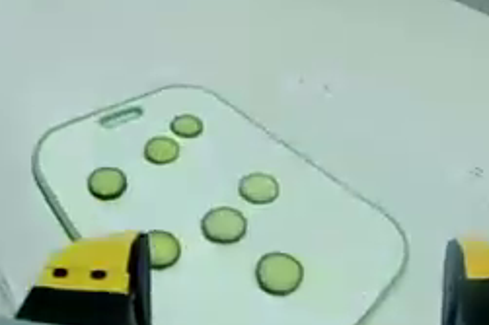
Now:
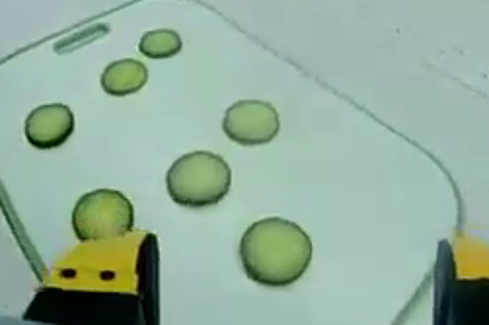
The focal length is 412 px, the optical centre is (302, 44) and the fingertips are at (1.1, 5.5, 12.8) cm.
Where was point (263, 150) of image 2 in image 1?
[269, 208]
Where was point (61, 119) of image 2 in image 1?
[117, 179]
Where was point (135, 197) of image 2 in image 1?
[180, 237]
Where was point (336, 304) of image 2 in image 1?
[320, 307]
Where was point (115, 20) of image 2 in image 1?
[147, 104]
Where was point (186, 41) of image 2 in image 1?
[206, 125]
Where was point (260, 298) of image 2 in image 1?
[268, 302]
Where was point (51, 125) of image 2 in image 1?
[109, 183]
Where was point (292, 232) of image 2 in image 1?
[290, 261]
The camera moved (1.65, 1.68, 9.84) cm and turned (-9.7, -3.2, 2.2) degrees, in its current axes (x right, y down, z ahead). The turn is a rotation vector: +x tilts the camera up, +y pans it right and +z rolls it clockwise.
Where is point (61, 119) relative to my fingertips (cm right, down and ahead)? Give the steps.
Same point in image 1: (117, 179)
Lens distortion: too large to triangulate
Depth: about 20.7 cm
Right of the camera: about -14.0 cm
Down from the camera: about 4.4 cm
Offset = (right, down, depth) - fingertips = (-14.0, 4.4, 20.7) - (1.1, 5.5, 12.8) = (-15.1, -1.1, 7.9) cm
Between the fingers? no
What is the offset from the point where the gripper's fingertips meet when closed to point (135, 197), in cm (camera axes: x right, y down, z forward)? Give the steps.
Same point in image 1: (180, 237)
Lens distortion: significant, but it mostly cancels in the depth
Corrected for the turn = (180, 237) rotated by (9.7, 3.2, -2.2) degrees = (217, 159)
Shift in x = 217 - 135 = 82 px
Pixels from centre = 217 - 302 = -85 px
Depth = (focal length * move right - pixels from centre * move ahead) / shift = (412 * 1.65 - (-85) * 9.84) / 82 = (679.8 - (-836.4)) / 82 = 1516.2 / 82 = 18.5 cm
Right of the camera: about -8.4 cm
Down from the camera: about 7.7 cm
Offset = (right, down, depth) - fingertips = (-8.4, 7.7, 18.5) - (1.1, 5.5, 12.8) = (-9.5, 2.2, 5.7) cm
Between the fingers? no
